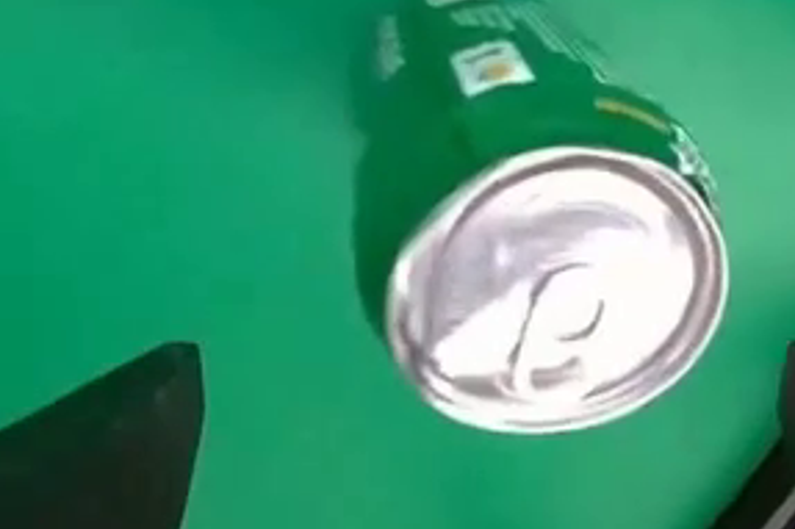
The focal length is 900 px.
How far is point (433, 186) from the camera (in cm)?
14.5
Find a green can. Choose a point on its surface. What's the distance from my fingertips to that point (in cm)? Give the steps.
Where the fingertips would meet: pixel (514, 392), depth ~ 10.9 cm
Green can: pixel (536, 239), depth ~ 14.4 cm
Ahead = object depth - fingertip depth = 14.4 - 10.9 = 3.5 cm
Right of the fingertips ~ 0.7 cm
Down from the fingertips ~ -1.8 cm
Distance = sqrt(ahead**2 + right**2 + down**2) = sqrt(3.5**2 + 0.7**2 + (-1.8)**2) = 4.0 cm
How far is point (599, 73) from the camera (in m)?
0.159
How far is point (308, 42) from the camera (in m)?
0.251
